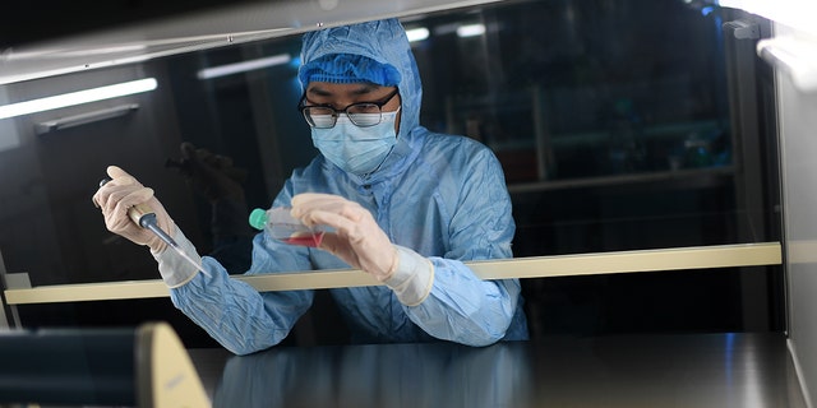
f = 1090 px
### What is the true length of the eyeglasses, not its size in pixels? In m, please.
0.13 m

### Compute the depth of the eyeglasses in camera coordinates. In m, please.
1.53 m

